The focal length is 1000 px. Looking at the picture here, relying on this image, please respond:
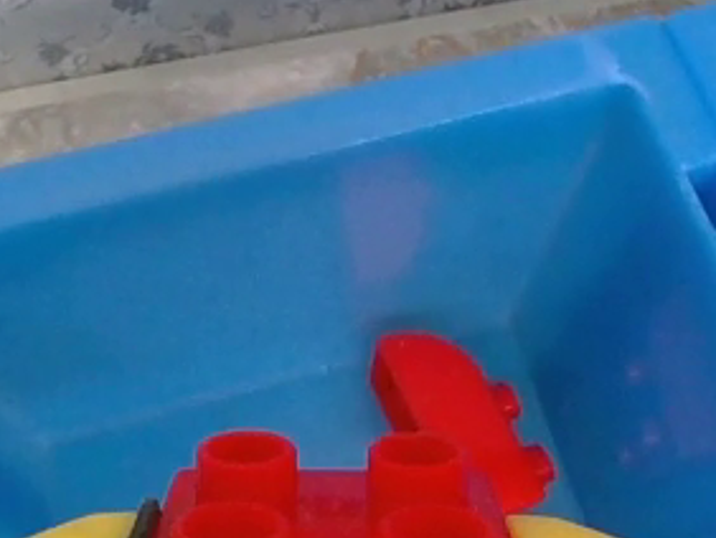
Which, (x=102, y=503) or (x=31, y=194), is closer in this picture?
(x=31, y=194)

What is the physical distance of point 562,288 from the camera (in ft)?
0.735

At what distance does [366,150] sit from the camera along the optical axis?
0.548 ft

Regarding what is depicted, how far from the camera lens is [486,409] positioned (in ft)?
0.749

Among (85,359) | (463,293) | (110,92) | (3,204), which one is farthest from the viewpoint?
(110,92)

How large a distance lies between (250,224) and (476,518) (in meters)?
0.106

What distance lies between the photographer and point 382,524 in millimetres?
77

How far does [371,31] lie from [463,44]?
31 millimetres

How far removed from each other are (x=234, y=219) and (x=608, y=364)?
0.290ft

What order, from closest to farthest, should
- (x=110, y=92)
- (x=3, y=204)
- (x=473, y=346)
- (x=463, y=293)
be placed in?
1. (x=3, y=204)
2. (x=463, y=293)
3. (x=473, y=346)
4. (x=110, y=92)

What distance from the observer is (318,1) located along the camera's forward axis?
314mm

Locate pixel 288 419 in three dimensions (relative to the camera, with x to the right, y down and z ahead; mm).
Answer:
(-18, 38, 252)

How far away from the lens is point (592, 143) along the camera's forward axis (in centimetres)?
18.5

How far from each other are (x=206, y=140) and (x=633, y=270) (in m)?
0.083

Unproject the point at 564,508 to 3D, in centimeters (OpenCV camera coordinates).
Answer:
(5.0, 5.8, 25.0)

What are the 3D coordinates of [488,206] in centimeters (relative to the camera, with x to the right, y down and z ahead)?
(2.5, -1.2, 19.6)

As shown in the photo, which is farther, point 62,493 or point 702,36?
point 62,493

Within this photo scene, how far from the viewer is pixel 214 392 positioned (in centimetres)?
24.5

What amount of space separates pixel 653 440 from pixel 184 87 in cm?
18.3

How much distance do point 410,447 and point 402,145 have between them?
0.285 feet

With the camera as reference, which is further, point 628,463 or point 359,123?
point 628,463

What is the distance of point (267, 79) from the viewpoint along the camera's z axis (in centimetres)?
31.3

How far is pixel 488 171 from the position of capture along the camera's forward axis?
0.602ft
